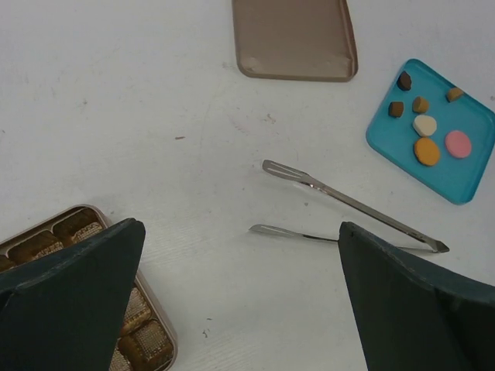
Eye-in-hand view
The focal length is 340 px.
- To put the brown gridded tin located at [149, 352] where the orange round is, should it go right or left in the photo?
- Right.
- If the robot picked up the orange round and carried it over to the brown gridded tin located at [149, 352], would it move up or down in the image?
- Down.
